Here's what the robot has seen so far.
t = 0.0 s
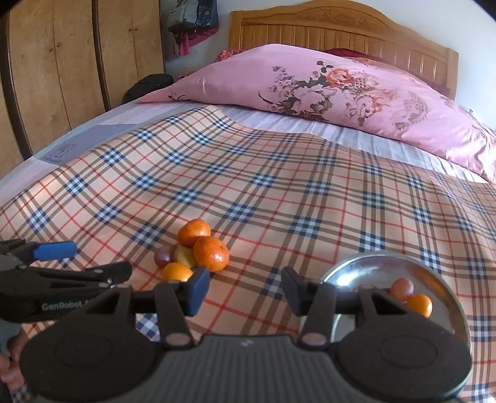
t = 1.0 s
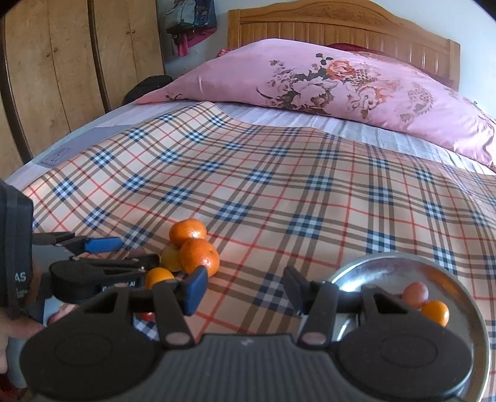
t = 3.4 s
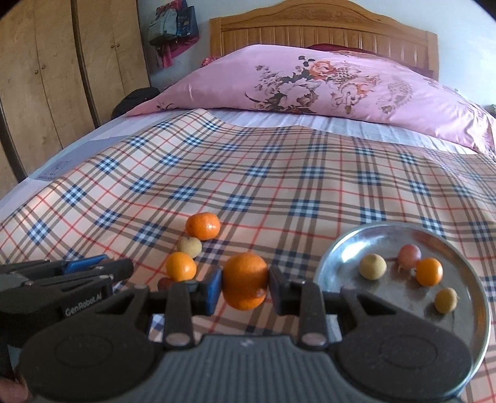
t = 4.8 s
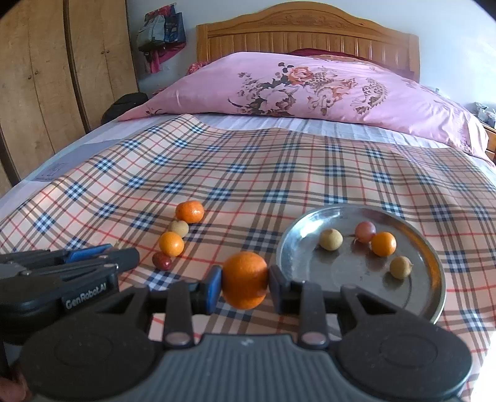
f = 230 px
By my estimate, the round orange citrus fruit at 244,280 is 13.3 cm from the camera.
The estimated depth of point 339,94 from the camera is 69.5 cm.
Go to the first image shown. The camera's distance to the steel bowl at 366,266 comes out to 23.9 cm.
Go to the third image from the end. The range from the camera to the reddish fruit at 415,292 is 17.4 cm.
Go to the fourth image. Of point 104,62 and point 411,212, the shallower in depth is point 411,212.
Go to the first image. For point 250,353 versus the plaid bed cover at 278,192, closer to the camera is point 250,353.
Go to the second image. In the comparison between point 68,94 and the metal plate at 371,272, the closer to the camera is the metal plate at 371,272.
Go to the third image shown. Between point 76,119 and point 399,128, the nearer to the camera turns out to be point 399,128.
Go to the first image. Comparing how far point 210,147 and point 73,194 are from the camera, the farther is point 210,147.
